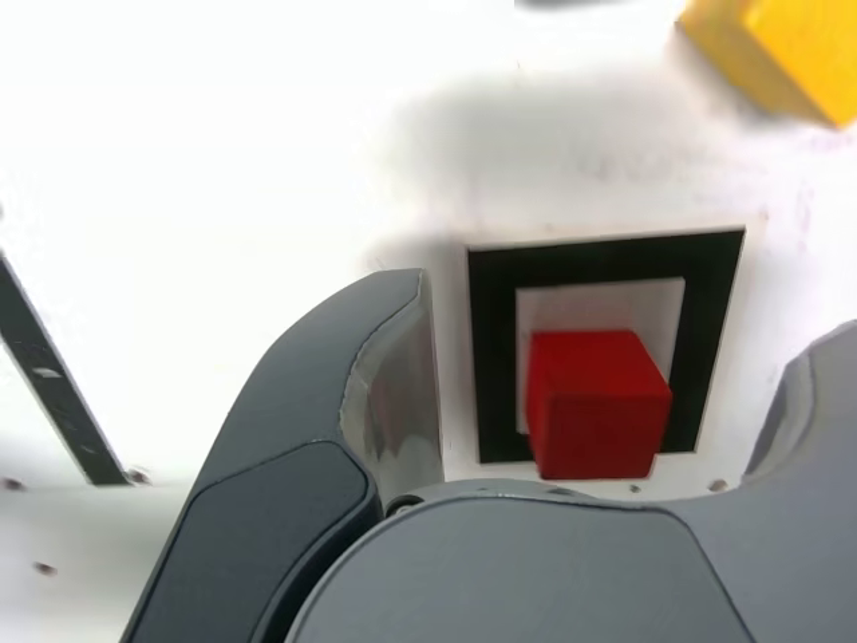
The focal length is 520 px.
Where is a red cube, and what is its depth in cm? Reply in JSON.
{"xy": [596, 402], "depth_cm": 17.1}
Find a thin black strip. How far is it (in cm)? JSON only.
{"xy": [54, 387], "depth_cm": 22.3}
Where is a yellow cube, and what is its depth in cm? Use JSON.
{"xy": [782, 48], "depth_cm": 11.8}
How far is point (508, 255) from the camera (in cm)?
18.8
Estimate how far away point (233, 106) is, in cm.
16.4
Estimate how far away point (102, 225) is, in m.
0.18
